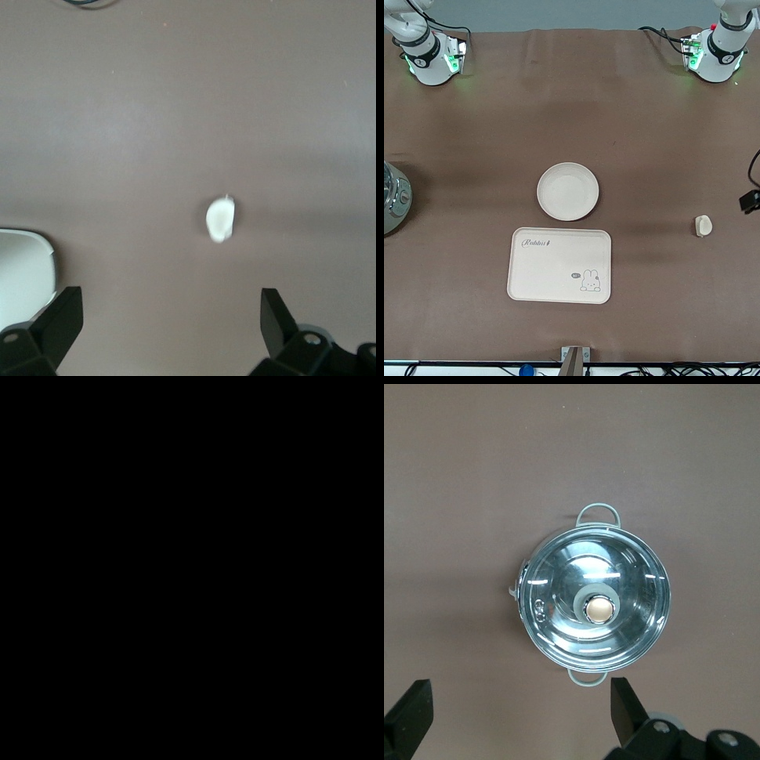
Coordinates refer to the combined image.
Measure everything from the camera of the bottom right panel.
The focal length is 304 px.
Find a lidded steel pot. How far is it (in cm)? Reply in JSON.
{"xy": [597, 606], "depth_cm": 43.5}
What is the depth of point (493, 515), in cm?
60.2
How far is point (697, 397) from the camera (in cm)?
56.3
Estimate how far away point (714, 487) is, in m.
0.58
